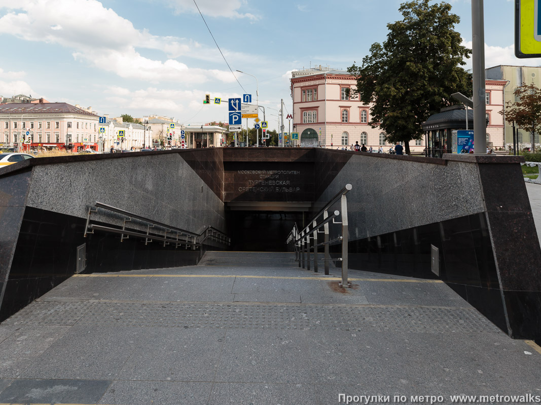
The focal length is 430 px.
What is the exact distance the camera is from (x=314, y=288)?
4.78m

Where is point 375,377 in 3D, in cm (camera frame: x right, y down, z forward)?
(68, 113, 279)

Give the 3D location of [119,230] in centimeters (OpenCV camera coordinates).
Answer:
(-217, 40, 618)

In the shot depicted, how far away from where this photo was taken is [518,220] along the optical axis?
380 cm

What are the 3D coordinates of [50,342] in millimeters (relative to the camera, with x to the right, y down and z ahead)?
(-1663, 1062, 3259)

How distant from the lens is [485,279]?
3.89 meters

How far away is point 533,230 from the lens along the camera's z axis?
374 centimetres

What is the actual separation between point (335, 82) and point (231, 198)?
4504cm

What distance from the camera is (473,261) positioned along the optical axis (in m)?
4.11

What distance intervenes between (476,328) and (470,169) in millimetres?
1520

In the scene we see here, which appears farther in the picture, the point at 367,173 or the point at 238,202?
the point at 238,202

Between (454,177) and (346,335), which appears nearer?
(346,335)

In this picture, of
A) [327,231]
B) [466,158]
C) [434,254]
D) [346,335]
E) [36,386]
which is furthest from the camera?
[327,231]

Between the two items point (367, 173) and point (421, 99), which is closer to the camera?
point (367, 173)

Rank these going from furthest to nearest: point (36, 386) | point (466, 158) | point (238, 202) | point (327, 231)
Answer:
point (238, 202), point (327, 231), point (466, 158), point (36, 386)

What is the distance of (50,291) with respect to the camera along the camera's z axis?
4466mm

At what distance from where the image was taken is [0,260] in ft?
12.7

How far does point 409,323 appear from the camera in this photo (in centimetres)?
366

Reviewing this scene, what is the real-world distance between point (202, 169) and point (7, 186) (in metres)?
12.0

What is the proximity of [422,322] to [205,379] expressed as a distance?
196 cm

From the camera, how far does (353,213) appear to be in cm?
1070

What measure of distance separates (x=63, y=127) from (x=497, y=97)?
72700mm

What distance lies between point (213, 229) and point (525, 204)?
16.2 m
